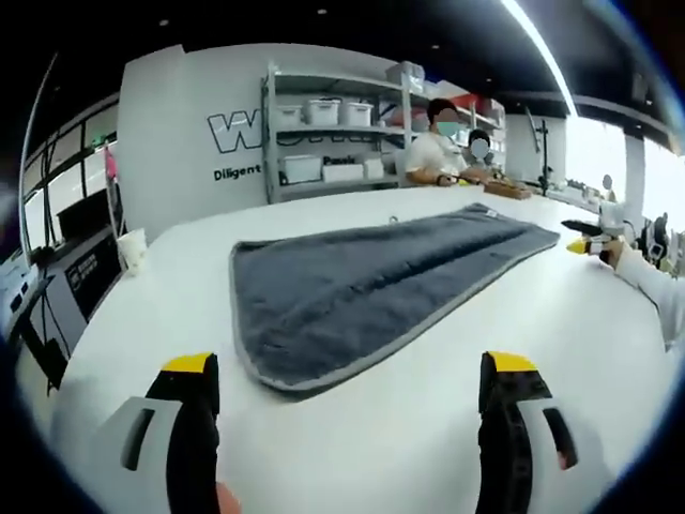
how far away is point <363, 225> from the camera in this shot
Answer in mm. Depth: 531 millimetres.
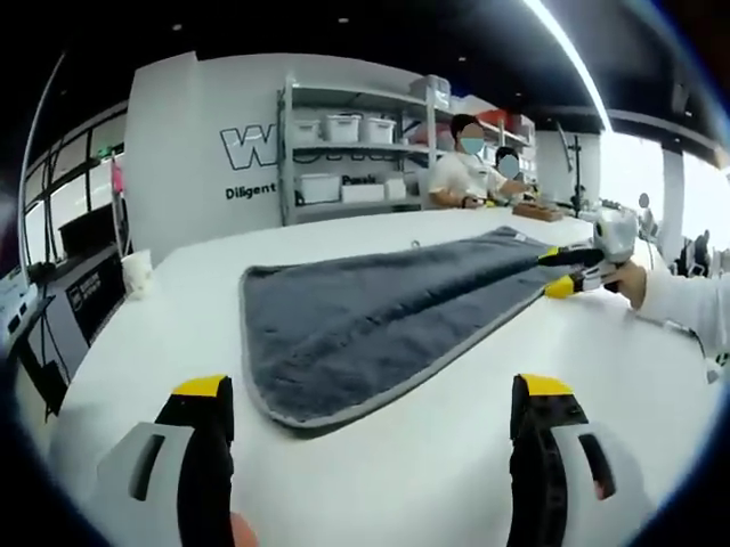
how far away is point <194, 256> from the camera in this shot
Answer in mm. Depth: 566 millimetres.
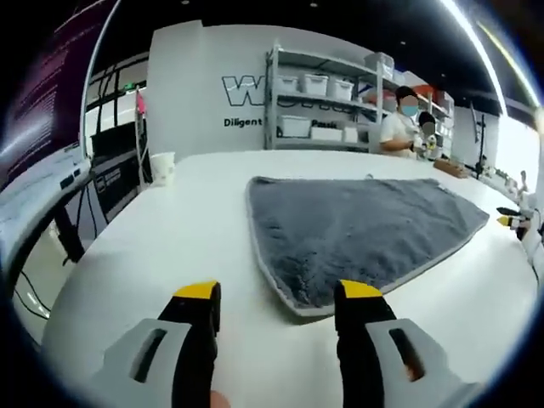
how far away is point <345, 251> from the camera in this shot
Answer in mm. Depth: 195 millimetres.
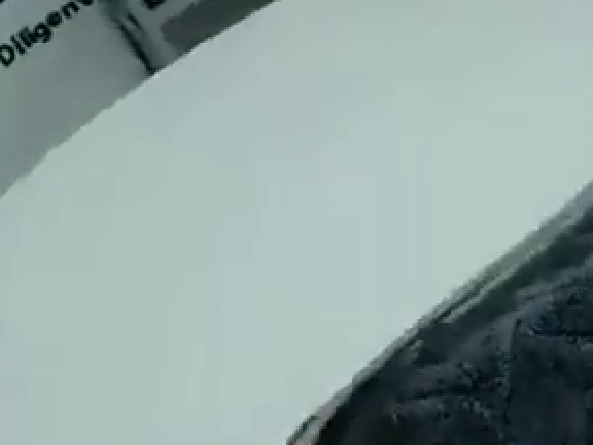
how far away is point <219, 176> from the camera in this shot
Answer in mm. Depth: 285 millimetres.
